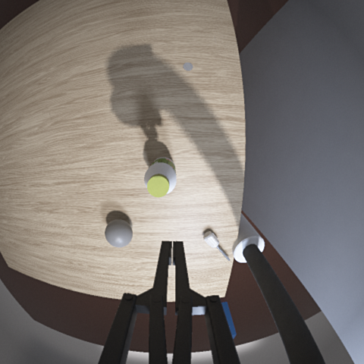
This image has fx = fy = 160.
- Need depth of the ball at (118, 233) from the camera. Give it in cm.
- 30.7 cm
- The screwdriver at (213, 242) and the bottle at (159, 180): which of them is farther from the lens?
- the screwdriver
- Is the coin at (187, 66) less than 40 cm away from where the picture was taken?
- yes
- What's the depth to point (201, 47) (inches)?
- 10.6 in
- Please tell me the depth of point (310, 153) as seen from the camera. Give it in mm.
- 462 mm
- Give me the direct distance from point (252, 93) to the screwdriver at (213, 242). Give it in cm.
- 89.4 cm
